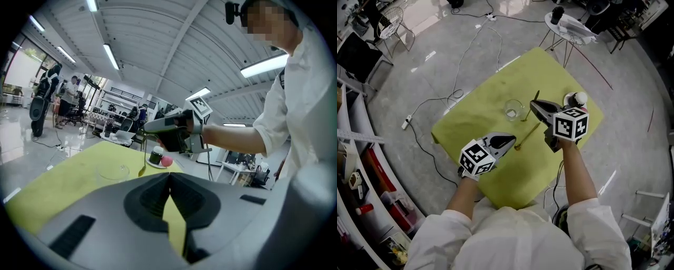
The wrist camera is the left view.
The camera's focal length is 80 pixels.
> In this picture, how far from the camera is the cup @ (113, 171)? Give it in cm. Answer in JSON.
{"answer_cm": 16.4}
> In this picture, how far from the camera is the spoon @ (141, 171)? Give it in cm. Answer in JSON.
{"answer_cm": 33.9}
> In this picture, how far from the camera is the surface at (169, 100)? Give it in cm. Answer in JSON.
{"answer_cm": 366.6}
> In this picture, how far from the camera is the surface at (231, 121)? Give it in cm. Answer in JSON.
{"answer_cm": 321.8}
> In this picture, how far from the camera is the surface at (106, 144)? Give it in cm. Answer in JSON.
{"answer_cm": 44.9}
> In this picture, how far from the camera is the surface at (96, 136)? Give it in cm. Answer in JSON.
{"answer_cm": 216.6}
